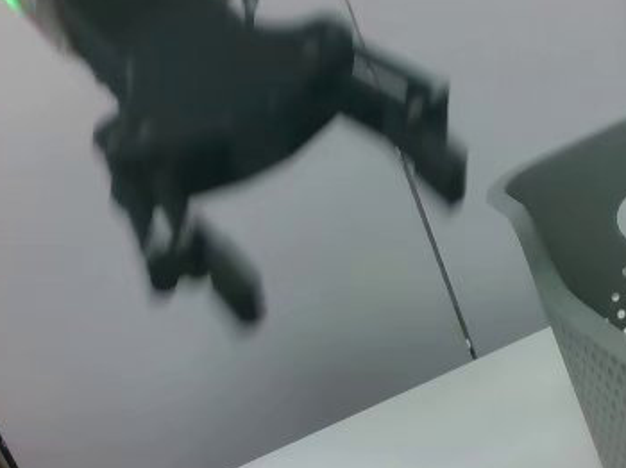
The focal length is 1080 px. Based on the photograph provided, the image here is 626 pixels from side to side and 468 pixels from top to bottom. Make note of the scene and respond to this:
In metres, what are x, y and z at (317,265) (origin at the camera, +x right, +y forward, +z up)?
(0.004, 0.884, -0.026)

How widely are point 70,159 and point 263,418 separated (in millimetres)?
267

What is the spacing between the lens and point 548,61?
849 millimetres

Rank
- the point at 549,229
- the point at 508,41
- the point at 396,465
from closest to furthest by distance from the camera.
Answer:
1. the point at 549,229
2. the point at 396,465
3. the point at 508,41

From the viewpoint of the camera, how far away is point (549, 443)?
0.66m

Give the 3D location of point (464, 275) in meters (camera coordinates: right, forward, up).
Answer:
(0.125, 0.890, -0.035)

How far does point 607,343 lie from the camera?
0.40 meters

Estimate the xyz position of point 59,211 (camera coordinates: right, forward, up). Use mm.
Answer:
(-199, 870, 17)

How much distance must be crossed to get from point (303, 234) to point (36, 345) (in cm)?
23.9

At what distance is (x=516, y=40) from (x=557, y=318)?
41.0 centimetres

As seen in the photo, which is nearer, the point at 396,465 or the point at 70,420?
the point at 396,465

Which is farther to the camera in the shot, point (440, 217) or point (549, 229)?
point (440, 217)

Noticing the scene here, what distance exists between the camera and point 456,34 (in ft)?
2.76

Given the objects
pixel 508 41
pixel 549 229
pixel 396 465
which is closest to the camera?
pixel 549 229

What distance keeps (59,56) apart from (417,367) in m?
0.38

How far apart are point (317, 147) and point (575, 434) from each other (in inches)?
12.63

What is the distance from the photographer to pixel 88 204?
0.87m

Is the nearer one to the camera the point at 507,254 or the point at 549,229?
the point at 549,229

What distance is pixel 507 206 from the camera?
1.609 feet

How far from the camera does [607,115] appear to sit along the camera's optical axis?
86.2 cm

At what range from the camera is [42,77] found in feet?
2.75

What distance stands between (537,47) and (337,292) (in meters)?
0.25

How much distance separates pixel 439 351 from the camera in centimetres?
90.5
